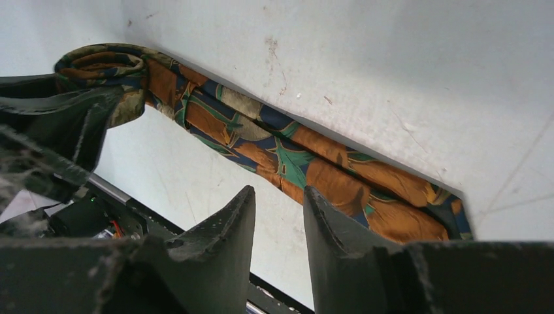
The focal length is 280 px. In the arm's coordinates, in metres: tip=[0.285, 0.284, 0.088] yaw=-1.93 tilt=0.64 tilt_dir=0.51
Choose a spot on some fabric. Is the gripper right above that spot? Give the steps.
Fabric: at (277, 148)
Spot straight below the gripper: (329, 139)
Offset right in the image ~ -0.039 m
Offset up in the image ~ -0.013 m
Image right, in the arm's axes = (cos(yaw), sin(yaw)) = (cos(-1.93), sin(-1.93)) = (-0.352, -0.936)
Image up, in the arm's axes = (-sin(yaw), cos(yaw)) = (0.936, -0.352)
Move = offset right * image right + offset up * image up = -0.039 * (-0.352, -0.936) + (-0.013) * (0.936, -0.352) = (0.002, 0.041) m
Target = tip + move = (0.285, 0.284) + (0.002, 0.041) = (0.287, 0.325) m
Length of the move = sqrt(0.002**2 + 0.041**2) = 0.041 m
Lined up (within 0.02 m)? 0.041 >= 0.02, so no
